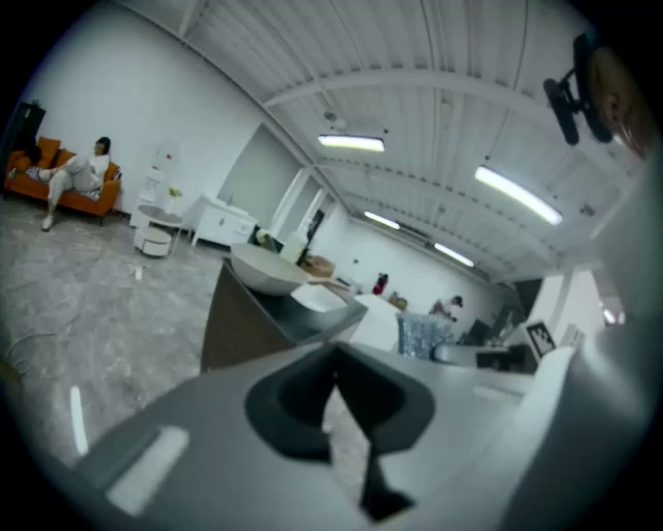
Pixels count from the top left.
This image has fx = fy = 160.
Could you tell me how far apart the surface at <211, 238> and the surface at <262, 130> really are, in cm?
Roughly 220.3 centimetres in a straight line.
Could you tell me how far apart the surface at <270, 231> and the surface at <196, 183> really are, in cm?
Roughly 194.0 centimetres in a straight line.
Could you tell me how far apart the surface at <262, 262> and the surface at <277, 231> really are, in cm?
Roughly 339.6 centimetres in a straight line.
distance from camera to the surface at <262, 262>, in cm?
Estimated at 62.4 centimetres.
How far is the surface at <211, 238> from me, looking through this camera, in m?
Around 2.143 metres.
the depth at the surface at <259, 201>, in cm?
Looks like 307.5 centimetres.
